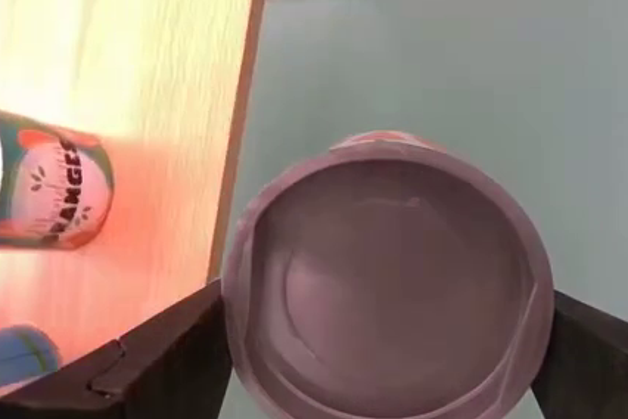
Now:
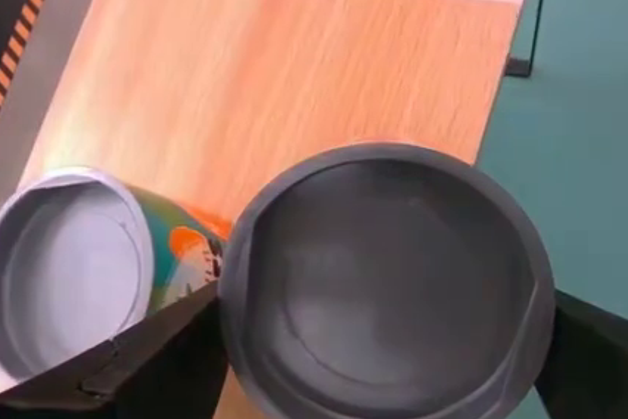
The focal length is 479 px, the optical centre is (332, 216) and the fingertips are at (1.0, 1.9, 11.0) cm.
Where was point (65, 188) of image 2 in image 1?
out of view
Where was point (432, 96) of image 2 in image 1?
[213, 12]
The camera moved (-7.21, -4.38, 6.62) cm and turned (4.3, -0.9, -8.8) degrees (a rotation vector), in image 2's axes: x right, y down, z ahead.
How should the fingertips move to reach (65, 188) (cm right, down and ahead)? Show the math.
In image 1: out of view, so can't triangulate
Estimated depth ~ 13.5 cm
Right of the camera = (x - centre x) * depth / focal length = (65 - 332) * 13.5 / 479 = -7.5 cm
Down from the camera = (y - centre y) * depth / focal length = (188 - 216) * 13.5 / 479 = -0.8 cm
Offset = (right, down, depth) - fingertips = (-7.5, -0.8, 13.5) - (1.0, 1.9, 11.0) = (-8.5, -2.7, 2.5) cm
Is that point where the fingertips would close? no
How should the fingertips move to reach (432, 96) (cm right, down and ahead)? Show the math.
In image 1: (213, 12)
Lens distortion: small
Corrected for the turn = (213, 12) rotated by (-4.3, 0.9, 8.8) degrees = (253, 39)
Shift in x = 253 - 432 = -179 px
Pixels from centre = 253 - 332 = -79 px
Depth = (focal length * move right - pixels from centre * move ahead) / shift = (479 * (-7.21) - (-79) * 6.62) / (-179) = (-3453.59 - (-522.98)) / (-179) = -2930.61 / (-179) = 16.4 cm
Right of the camera = (x - centre x) * depth / focal length = (432 - 332) * 16.4 / 479 = 3.4 cm
Down from the camera = (y - centre y) * depth / focal length = (96 - 216) * 16.4 / 479 = -4.1 cm
Offset = (right, down, depth) - fingertips = (3.4, -4.1, 16.4) - (1.0, 1.9, 11.0) = (2.4, -6.0, 5.4) cm
Is that point where the fingertips would close? no
